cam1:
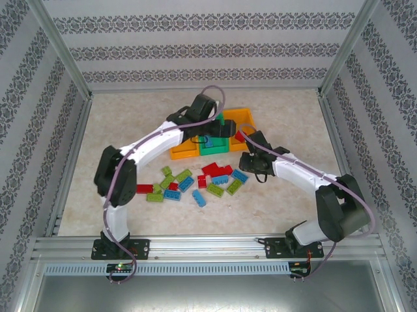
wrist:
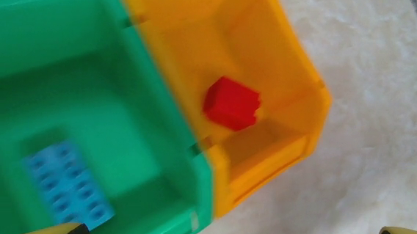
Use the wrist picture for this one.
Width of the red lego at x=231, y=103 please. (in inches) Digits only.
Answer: 1.9
